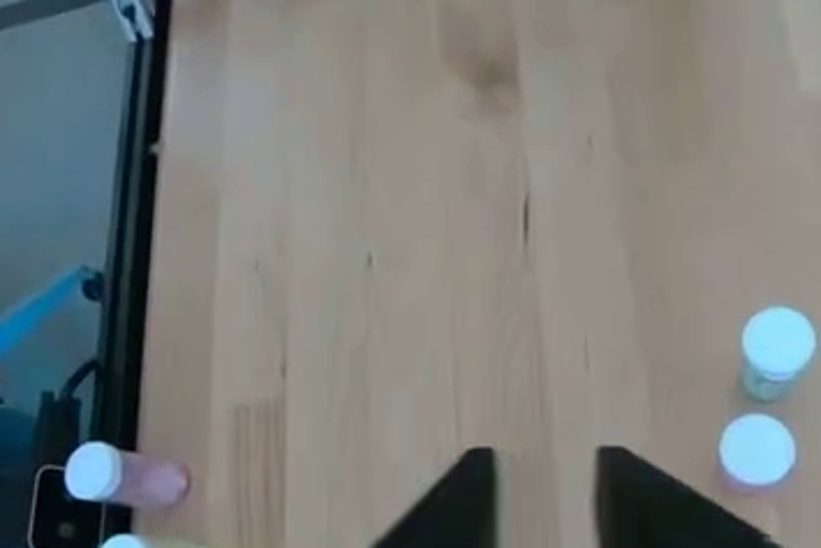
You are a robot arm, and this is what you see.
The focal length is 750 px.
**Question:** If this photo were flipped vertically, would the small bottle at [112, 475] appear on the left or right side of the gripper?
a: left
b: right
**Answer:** a

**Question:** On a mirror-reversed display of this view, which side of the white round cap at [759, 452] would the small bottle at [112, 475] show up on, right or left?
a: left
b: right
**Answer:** b

